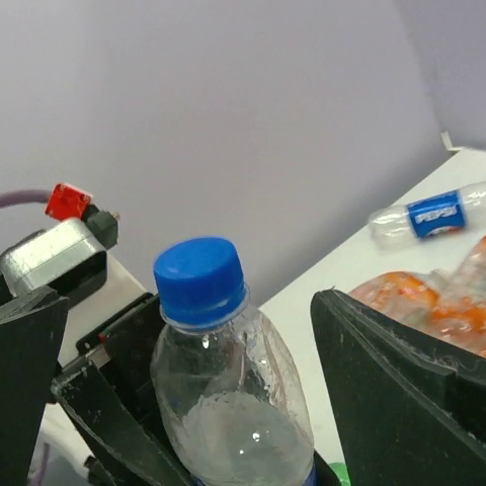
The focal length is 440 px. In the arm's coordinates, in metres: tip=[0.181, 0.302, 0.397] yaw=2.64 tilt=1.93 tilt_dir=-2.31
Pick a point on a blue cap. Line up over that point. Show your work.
Blue cap: pixel (197, 267)
Spot straight below the gripper: (187, 296)
Offset right in the image ≈ 0.010 m
Offset up in the image ≈ -0.004 m
Image right, in the arm's axes = (cos(yaw), sin(yaw)) = (cos(2.64), sin(2.64)) = (-0.877, 0.481)
Image up, in the arm's axes = (-sin(yaw), cos(yaw)) = (-0.481, -0.877)
Move = offset right · image right + offset up · image up = 0.010 · (-0.877, 0.481) + (-0.004) · (-0.481, -0.877) = (-0.007, 0.008) m
New position = tip + move = (0.181, 0.302) + (-0.007, 0.008) = (0.174, 0.310) m
Length of the move = √((-0.007)² + 0.008²) = 0.011 m
Lined up already (within 0.02 m)? 0.011 < 0.02, so yes
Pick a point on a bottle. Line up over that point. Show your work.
Bottle: pixel (225, 374)
Spot straight below the gripper: (187, 296)
Offset right in the image ≈ -0.002 m
Offset up in the image ≈ -0.010 m
Image right, in the arm's axes = (cos(yaw), sin(yaw)) = (cos(2.64), sin(2.64)) = (-0.877, 0.481)
Image up, in the arm's axes = (-sin(yaw), cos(yaw)) = (-0.481, -0.877)
Move = offset right · image right + offset up · image up = -0.002 · (-0.877, 0.481) + (-0.010) · (-0.481, -0.877) = (0.007, 0.008) m
New position = tip + move = (0.181, 0.302) + (0.007, 0.008) = (0.188, 0.310) m
Length of the move = √(0.007² + 0.008²) = 0.011 m
Lined up already (within 0.02 m)? 0.011 < 0.02, so yes
